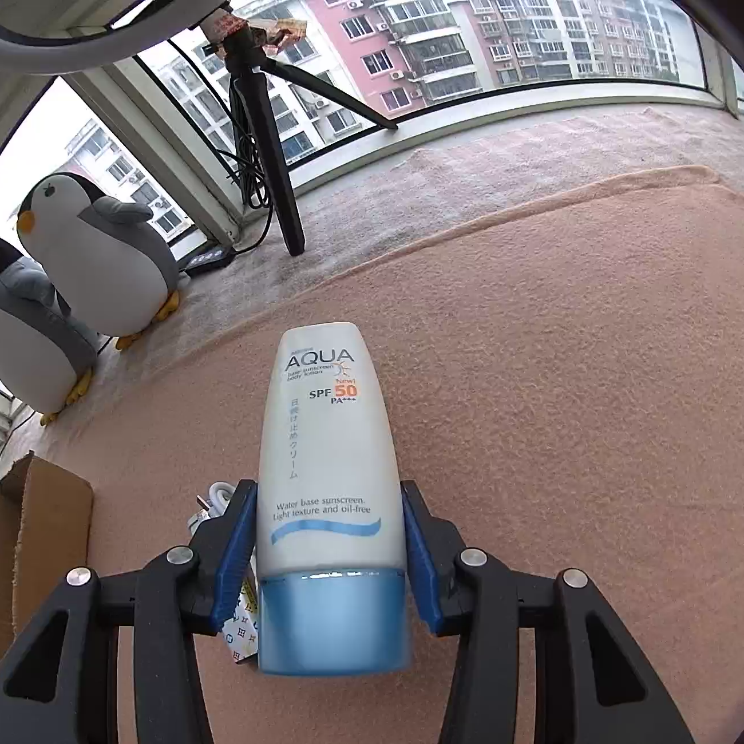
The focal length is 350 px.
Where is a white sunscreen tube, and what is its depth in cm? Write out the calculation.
Pixel: (328, 458)
Opposite edges: (257, 500), (401, 497)
Apparent size = sqrt((401 - 257)^2 + (500 - 497)^2) = 144 px
True size ≈ 4.4 cm
Depth = focal length * true size / apparent size = 350 * 4.4 / 144 = 10.7 cm
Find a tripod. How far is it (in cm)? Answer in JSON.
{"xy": [267, 143], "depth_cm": 21.5}
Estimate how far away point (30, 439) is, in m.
0.430
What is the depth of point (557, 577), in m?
0.064
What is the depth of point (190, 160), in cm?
27.8
